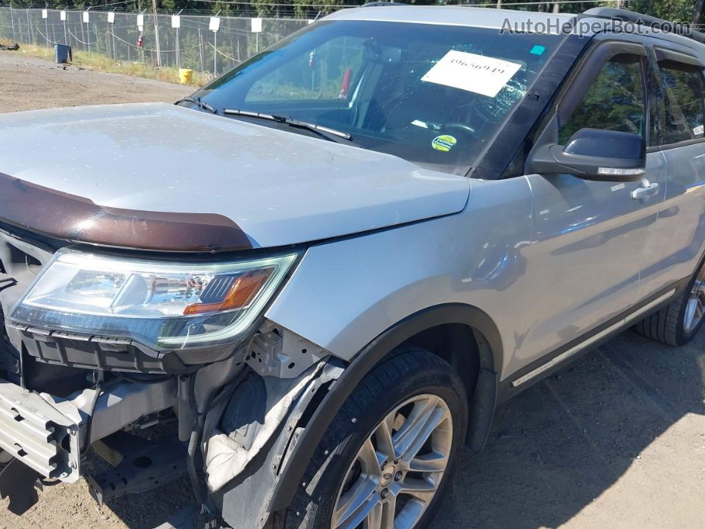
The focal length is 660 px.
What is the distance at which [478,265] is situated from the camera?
2347mm

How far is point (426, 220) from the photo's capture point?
85.7 inches

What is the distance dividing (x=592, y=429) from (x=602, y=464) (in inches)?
12.1

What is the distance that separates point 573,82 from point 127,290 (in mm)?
2045

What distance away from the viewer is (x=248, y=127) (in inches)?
112

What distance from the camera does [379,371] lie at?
2.17m

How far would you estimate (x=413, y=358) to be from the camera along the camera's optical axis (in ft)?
7.43

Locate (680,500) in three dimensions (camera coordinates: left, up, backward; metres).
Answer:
(-1.57, -1.13, -3.18)

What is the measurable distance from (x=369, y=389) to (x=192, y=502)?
3.21 ft

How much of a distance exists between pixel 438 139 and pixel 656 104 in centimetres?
154

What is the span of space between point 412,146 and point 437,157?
0.47 feet

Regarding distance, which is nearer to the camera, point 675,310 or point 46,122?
point 46,122

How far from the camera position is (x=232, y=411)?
1963mm

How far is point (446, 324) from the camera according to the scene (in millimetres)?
2407

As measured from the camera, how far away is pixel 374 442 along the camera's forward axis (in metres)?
2.27

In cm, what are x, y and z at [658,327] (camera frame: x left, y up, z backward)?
(-212, -44, -461)

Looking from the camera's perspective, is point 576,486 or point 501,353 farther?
point 576,486

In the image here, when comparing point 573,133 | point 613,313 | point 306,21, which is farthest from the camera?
point 306,21

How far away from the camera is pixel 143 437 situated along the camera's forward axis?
7.20 feet

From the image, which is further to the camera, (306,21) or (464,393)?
(306,21)

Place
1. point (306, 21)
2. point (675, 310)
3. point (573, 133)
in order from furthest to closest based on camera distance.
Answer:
point (306, 21)
point (675, 310)
point (573, 133)

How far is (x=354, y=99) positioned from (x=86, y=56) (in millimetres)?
35901

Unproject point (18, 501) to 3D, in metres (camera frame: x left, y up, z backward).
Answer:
(1.06, -0.75, -2.05)
